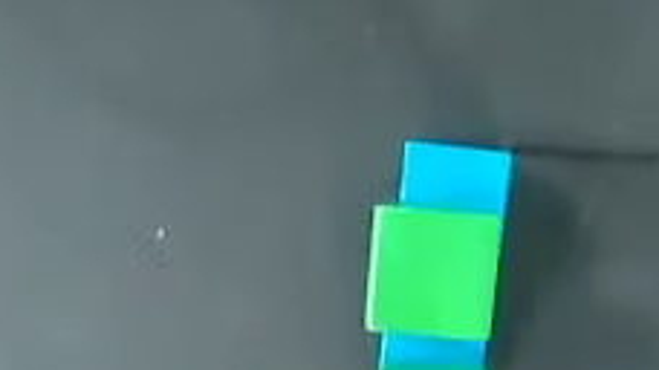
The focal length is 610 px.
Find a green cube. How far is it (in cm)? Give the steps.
Position in the image: (434, 261)
Edges: (372, 266), (496, 278)
Span in the image = sqrt((496 - 372)**2 + (278 - 266)**2) = 125 px
Real span ~ 2.9 cm
Depth = focal length * real span / span in the image = 610 * 2.9 / 125 = 14.2 cm
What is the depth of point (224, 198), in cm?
20.5
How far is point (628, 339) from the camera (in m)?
0.195
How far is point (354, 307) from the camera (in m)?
0.202
